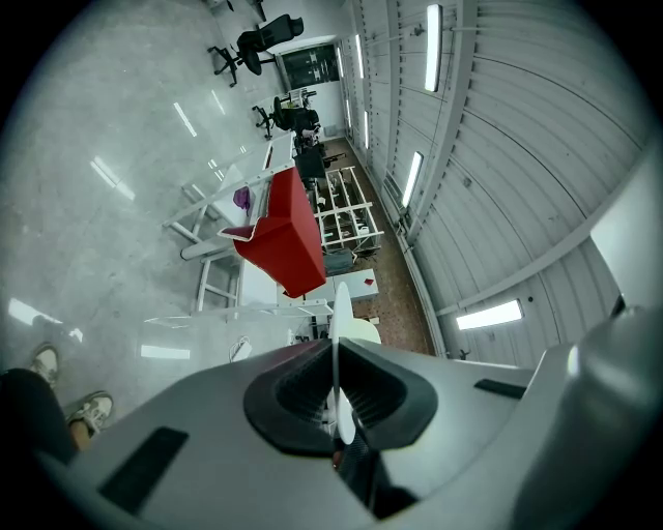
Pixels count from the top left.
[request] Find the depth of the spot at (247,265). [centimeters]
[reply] 84.2 cm
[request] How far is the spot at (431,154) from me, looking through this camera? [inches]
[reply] 84.6 in
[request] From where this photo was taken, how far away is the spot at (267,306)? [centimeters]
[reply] 70.7 cm
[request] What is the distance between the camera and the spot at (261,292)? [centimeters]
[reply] 90.3 cm
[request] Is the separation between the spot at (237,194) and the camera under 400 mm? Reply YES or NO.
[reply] NO
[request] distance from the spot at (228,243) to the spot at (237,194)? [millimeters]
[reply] 312 mm
